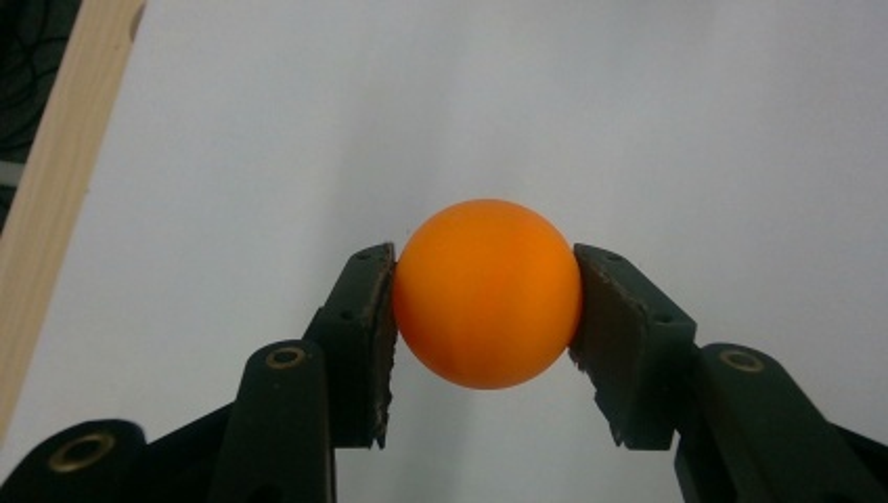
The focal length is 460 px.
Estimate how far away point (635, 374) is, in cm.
6.4
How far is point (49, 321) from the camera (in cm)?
30.9
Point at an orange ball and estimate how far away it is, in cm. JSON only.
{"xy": [489, 292], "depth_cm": 7.5}
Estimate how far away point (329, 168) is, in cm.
28.2
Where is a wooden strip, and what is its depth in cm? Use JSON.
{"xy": [34, 237], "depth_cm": 34.5}
